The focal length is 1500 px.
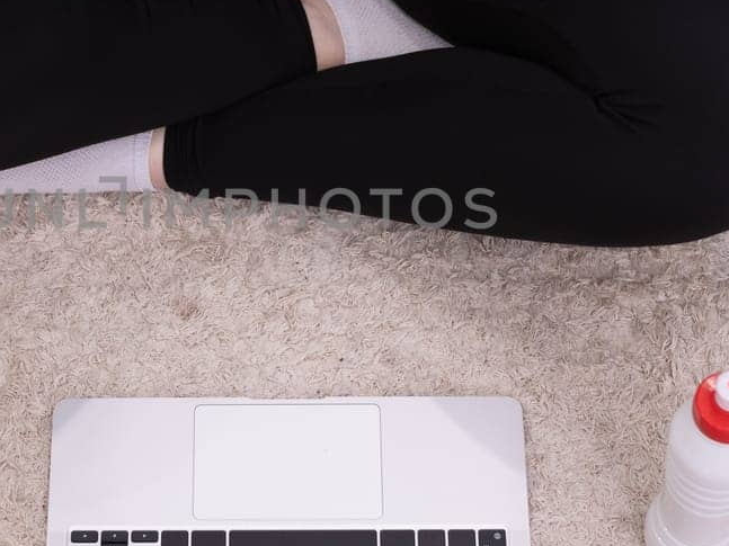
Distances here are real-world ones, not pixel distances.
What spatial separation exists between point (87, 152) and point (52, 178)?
38 mm

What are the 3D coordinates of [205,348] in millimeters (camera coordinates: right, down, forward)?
(-123, 58, 1155)

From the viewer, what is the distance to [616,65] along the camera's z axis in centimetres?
104

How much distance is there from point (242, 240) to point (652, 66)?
1.16 feet

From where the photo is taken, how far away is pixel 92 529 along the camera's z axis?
1062 mm

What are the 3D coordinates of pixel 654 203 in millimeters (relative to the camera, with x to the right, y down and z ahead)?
(202, -50, 1070)

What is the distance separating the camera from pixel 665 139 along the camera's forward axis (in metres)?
1.05

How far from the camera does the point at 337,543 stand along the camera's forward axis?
3.48 feet

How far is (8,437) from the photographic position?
1122 millimetres

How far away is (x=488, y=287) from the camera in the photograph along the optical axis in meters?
1.19

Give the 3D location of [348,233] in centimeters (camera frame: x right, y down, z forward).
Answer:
(-1, -3, 120)

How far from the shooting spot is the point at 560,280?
119 cm

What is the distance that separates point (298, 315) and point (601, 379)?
0.24m

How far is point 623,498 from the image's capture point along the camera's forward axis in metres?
1.13

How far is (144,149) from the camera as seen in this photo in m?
1.14

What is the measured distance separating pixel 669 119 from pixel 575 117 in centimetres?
6

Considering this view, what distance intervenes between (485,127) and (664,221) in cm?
14

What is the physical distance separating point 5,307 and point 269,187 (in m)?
0.23
